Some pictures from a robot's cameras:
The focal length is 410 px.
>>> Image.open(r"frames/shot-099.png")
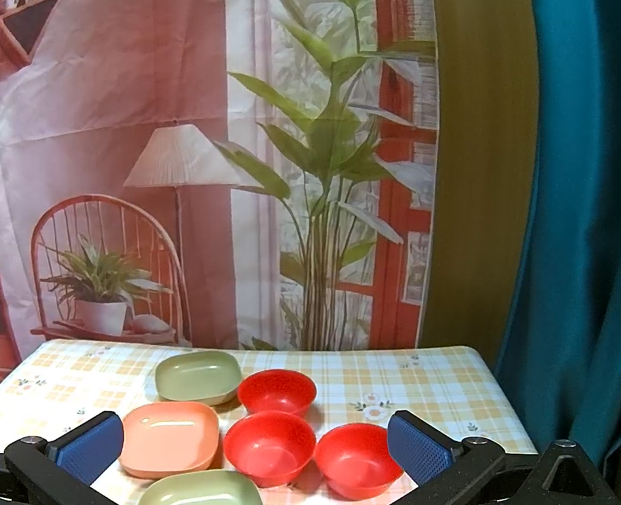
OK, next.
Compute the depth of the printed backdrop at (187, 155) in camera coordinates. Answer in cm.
about 77.0 centimetres
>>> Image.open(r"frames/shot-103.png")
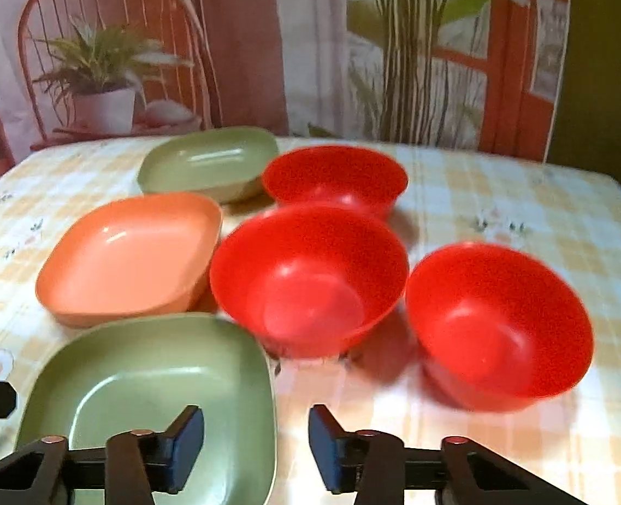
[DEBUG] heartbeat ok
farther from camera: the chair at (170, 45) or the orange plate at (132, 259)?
the chair
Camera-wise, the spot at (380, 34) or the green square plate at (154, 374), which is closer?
the green square plate at (154, 374)
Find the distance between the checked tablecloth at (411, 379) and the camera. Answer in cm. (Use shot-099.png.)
about 70.6 centimetres
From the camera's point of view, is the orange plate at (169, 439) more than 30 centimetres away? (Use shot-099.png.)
yes
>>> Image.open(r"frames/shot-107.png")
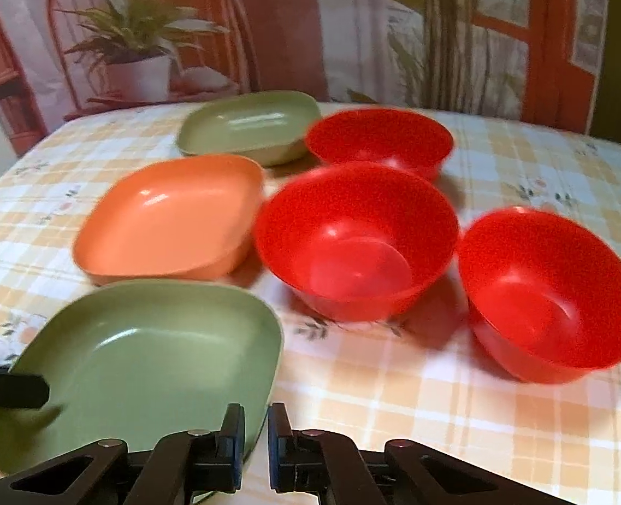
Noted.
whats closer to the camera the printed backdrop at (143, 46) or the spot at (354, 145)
the spot at (354, 145)
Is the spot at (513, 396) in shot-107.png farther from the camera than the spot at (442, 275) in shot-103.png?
no
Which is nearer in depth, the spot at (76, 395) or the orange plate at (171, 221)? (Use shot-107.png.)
the spot at (76, 395)
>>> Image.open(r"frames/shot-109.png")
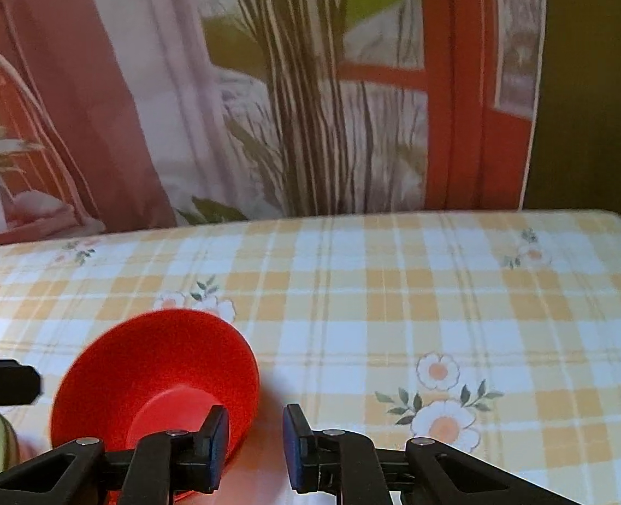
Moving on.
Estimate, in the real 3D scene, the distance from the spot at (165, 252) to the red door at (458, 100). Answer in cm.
about 30.4 centimetres
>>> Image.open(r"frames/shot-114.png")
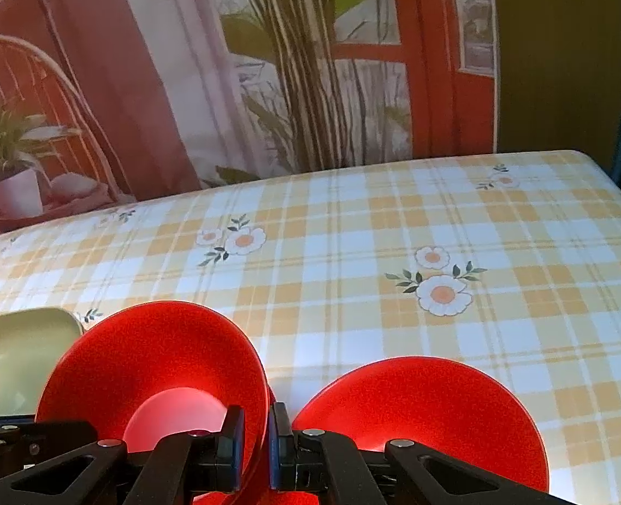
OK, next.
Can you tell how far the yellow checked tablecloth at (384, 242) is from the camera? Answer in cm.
about 33.4 centimetres
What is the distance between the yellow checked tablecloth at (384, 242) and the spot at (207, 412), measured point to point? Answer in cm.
about 20.6 centimetres
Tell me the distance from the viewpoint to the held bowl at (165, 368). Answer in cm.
about 19.1 centimetres
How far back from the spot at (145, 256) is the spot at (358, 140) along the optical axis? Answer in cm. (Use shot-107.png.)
about 5.5 centimetres
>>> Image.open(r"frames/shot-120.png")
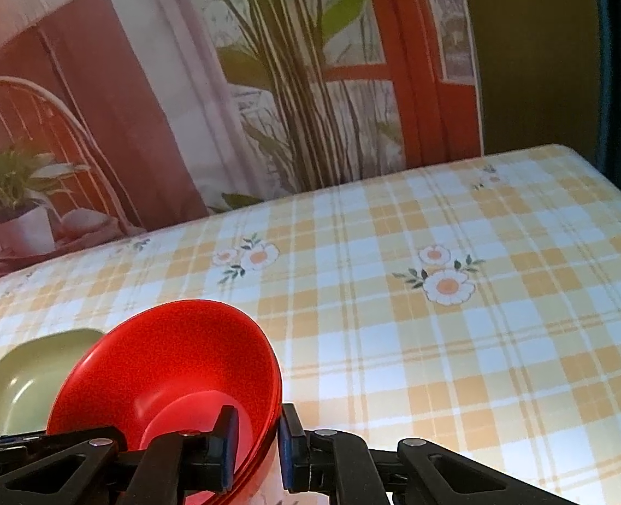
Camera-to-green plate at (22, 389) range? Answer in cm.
about 27.4 centimetres
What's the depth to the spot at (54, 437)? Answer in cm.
about 12.1 centimetres
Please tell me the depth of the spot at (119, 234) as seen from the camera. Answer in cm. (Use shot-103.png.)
about 35.3 centimetres
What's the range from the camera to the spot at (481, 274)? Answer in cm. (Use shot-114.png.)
about 29.1 centimetres
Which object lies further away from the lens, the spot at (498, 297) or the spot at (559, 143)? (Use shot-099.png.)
the spot at (498, 297)
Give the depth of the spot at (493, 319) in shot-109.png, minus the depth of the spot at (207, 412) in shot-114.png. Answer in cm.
8.0 centimetres
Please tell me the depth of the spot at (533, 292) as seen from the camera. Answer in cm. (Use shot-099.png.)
about 53.7 centimetres
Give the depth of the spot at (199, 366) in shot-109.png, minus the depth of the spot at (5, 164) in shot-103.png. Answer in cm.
-58.7 centimetres
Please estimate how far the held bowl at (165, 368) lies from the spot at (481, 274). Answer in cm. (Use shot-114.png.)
about 23.0 centimetres
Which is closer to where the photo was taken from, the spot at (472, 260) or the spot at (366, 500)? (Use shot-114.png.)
the spot at (366, 500)
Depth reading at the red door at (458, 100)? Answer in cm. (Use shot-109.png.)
about 33.9 centimetres
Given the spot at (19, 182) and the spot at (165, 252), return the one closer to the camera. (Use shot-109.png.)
the spot at (165, 252)
